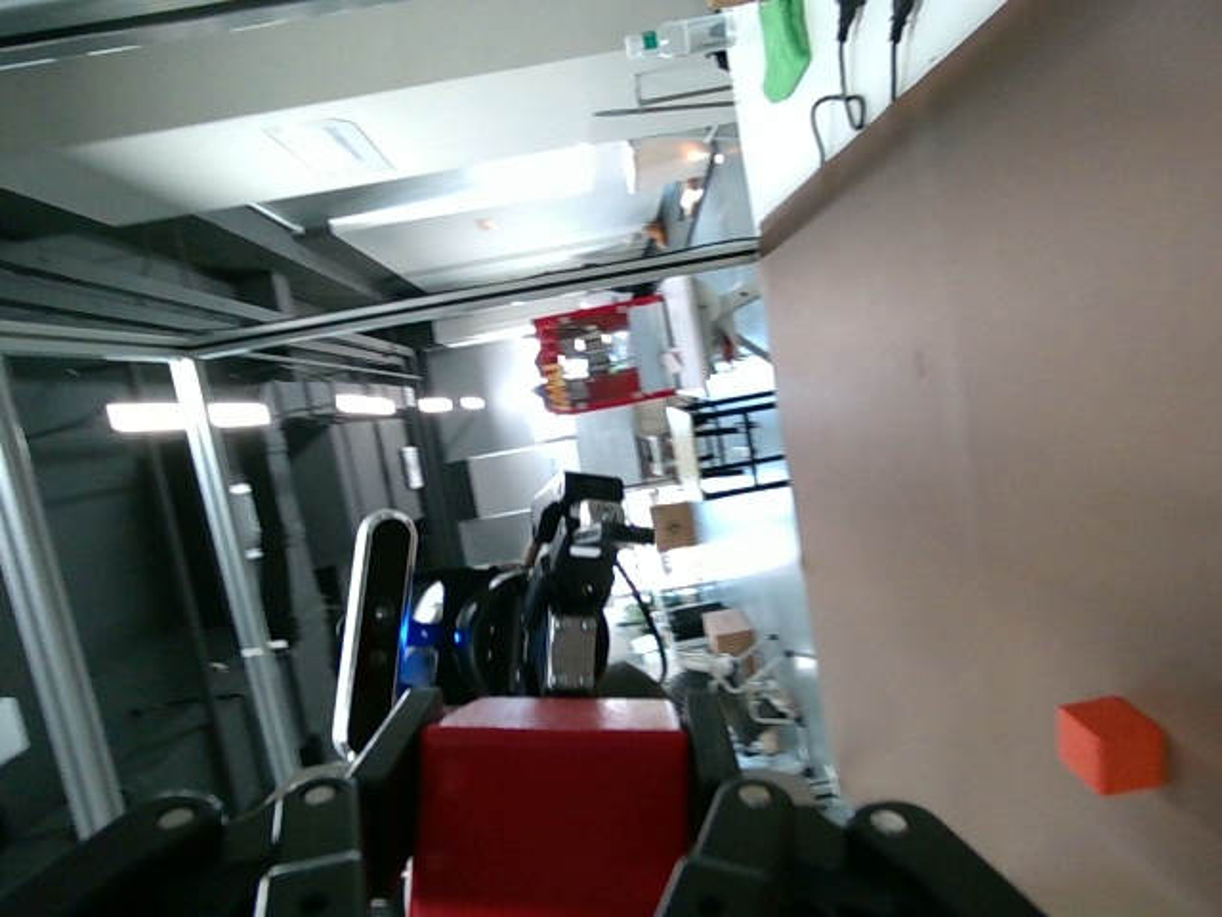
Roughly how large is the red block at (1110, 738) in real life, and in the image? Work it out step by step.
True span: about 6.9 cm
Endpoints: (1104, 697), (1118, 791)
Span in the image = sqrt((1118 - 1104)^2 + (791 - 697)^2) = 95 px
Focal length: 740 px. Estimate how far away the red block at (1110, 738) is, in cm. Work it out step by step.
Depth = focal length * true span / span in the image = 740 * 6.9 / 95 = 53.7 cm
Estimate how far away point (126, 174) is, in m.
3.012
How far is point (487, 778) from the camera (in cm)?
13.8
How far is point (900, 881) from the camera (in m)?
0.095
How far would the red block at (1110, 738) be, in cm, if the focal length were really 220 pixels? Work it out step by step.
Depth = focal length * true span / span in the image = 220 * 6.9 / 95 = 16.0 cm
